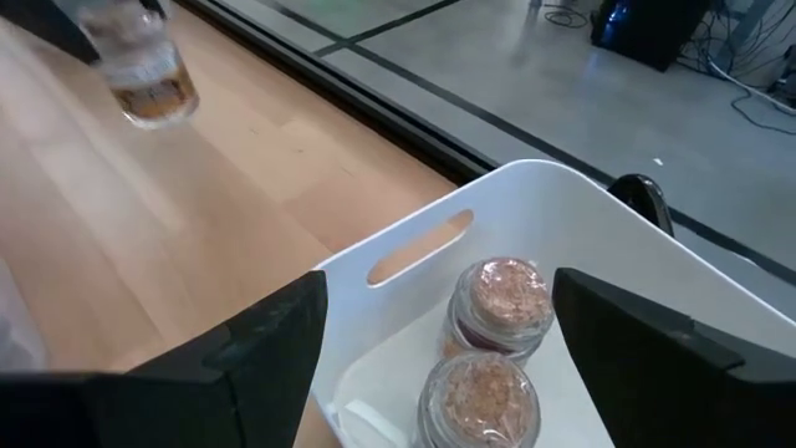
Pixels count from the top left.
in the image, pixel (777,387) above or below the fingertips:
below
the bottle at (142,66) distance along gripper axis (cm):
13.2
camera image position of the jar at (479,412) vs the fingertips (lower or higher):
lower
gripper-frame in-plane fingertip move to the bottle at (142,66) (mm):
145 to the left / 60 up
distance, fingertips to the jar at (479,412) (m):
0.048
